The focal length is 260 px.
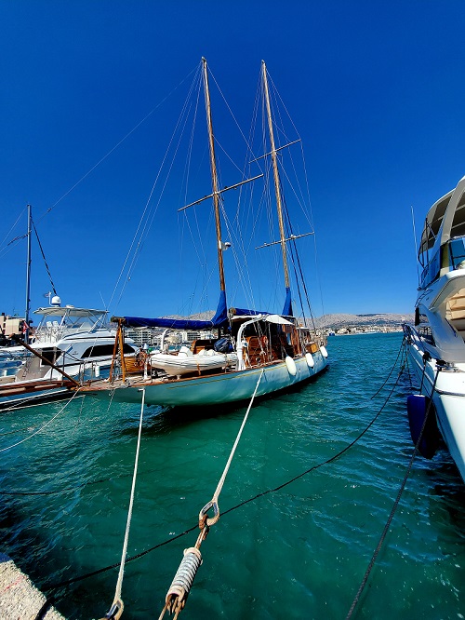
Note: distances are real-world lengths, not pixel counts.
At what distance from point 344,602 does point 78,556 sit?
378 centimetres

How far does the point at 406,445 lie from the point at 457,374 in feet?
10.9

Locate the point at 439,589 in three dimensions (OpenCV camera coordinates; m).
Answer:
(2.45, 3.30, 3.12)

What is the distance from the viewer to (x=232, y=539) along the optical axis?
411 centimetres

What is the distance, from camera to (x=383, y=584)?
3203 mm

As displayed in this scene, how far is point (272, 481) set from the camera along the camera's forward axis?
5625mm

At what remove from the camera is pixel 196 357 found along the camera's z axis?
9.32m

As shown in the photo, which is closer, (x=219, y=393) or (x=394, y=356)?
(x=219, y=393)

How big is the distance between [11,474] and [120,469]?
3.07m

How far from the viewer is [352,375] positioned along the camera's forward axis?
1828 centimetres

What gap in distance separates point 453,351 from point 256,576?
576 cm

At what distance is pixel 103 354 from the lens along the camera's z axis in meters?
21.8

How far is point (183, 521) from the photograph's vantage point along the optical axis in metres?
4.57

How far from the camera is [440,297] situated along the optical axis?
6.16m

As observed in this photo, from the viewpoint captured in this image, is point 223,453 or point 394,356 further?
point 394,356

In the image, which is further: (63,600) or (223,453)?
(223,453)

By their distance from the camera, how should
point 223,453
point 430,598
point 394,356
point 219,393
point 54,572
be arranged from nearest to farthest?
point 430,598 → point 54,572 → point 223,453 → point 219,393 → point 394,356

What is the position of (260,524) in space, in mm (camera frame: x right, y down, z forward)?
(472, 3565, 4387)

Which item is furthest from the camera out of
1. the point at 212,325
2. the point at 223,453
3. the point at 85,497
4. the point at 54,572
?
the point at 212,325

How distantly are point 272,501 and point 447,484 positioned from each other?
3.36 metres

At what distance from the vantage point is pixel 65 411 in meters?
14.1

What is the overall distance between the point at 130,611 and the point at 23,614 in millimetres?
1157

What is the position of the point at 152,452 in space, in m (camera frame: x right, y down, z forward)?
(-2.26, 4.06, 7.50)
